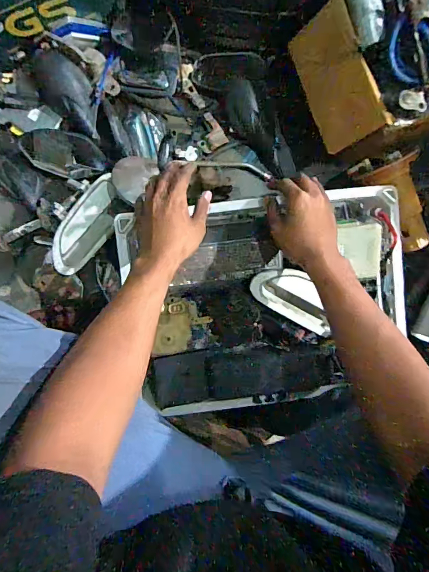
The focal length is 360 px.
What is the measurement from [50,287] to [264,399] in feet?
1.373

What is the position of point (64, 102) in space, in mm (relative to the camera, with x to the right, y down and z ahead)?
(-252, -309, 603)

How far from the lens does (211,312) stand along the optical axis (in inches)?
22.59

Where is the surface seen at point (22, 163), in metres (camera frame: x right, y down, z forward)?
(-0.334, -0.213, 0.625)

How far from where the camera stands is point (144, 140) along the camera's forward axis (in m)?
0.636

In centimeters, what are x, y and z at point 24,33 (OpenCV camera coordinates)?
(-29.0, -38.6, 54.9)

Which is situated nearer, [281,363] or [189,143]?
[281,363]

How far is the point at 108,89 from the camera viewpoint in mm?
607

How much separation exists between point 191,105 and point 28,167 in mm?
308

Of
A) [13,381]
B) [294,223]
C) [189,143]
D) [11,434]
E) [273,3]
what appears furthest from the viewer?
[189,143]

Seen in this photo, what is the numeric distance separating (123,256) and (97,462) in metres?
0.314

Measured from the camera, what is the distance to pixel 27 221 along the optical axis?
632mm

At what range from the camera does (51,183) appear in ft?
2.062

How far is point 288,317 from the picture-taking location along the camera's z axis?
0.554 meters

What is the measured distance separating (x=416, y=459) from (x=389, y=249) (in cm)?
33.0

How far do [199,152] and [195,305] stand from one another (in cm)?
28.5

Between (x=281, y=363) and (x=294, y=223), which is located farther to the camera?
(x=281, y=363)

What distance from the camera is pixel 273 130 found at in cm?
64.4

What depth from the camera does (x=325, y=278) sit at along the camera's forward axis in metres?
0.443

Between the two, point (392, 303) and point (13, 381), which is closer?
point (13, 381)

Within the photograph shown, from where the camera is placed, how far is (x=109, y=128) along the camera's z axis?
0.601 m

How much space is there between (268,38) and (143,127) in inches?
9.87

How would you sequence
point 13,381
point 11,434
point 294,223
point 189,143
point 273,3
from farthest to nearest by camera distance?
1. point 189,143
2. point 273,3
3. point 294,223
4. point 13,381
5. point 11,434
